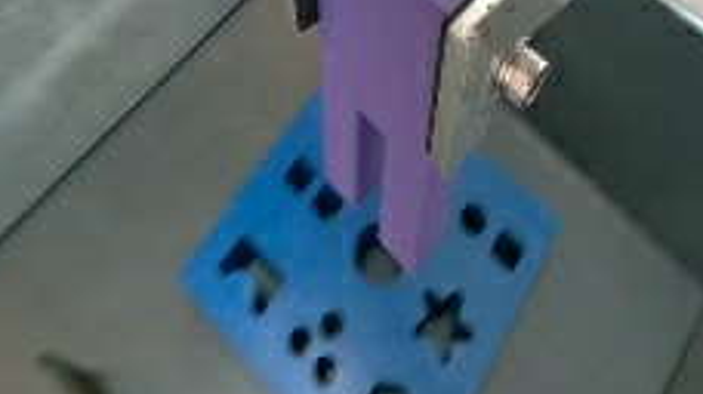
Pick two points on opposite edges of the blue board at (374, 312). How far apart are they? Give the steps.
Physical size ~ 23.6 cm
Opposite edges: (214, 228), (485, 370)
Apparent size = sqrt((485 - 214)**2 + (370 - 228)**2) = 306 px
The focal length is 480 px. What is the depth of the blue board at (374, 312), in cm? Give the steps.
Distance = focal length * physical size / apparent size = 480 * 23.6 / 306 = 37.0 cm
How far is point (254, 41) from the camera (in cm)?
53.8
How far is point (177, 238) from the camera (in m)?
0.462
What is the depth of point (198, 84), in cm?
52.2
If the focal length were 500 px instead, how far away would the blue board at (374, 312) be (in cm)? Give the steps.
Distance = focal length * physical size / apparent size = 500 * 23.6 / 306 = 38.6 cm
